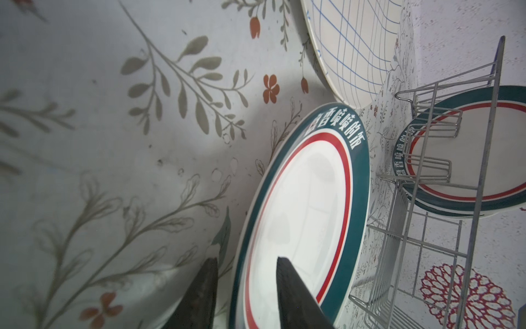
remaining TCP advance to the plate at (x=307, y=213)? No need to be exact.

5 centimeters

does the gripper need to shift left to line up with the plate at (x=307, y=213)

no

